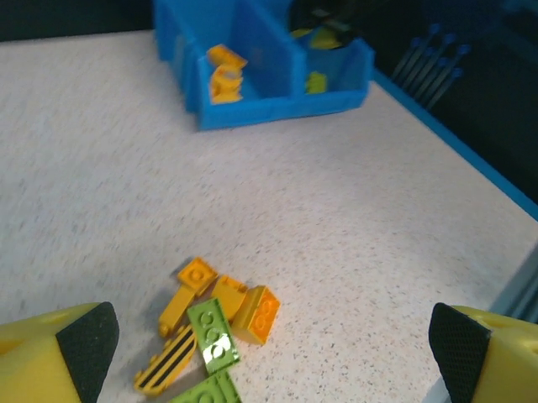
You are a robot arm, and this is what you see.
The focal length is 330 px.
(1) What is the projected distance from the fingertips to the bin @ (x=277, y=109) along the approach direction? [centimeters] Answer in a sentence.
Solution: Along the tool axis, the bin @ (x=277, y=109) sits beyond the tool tip by 43.8 cm.
